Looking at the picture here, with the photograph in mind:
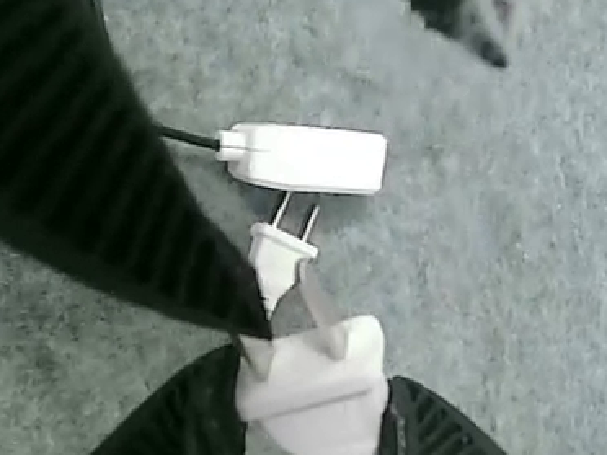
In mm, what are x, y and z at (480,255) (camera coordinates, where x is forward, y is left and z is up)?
(316, -77, -12)

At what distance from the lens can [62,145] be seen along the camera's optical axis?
0.06m

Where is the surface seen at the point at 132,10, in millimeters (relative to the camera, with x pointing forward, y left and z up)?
(249, 55, 70)

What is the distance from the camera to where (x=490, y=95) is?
329mm

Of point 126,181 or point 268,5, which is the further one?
point 268,5

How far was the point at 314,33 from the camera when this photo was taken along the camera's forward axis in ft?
0.93

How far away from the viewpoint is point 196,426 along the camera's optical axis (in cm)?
10.7

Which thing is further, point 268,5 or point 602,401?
point 602,401

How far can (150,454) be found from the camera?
101 mm

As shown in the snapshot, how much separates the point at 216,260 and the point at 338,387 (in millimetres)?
38

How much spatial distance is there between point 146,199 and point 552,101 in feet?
1.03

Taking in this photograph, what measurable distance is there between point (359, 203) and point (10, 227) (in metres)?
0.23

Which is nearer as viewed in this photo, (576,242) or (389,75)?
(389,75)

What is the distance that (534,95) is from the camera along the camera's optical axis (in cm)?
34.4

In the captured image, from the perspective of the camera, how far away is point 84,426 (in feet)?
0.74

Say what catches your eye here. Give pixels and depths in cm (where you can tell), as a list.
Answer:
- white plug (315,367): 11.3 cm
- loose plug (283,256)

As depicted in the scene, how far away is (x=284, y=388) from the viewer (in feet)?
0.37

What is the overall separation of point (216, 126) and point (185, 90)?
0.01 metres
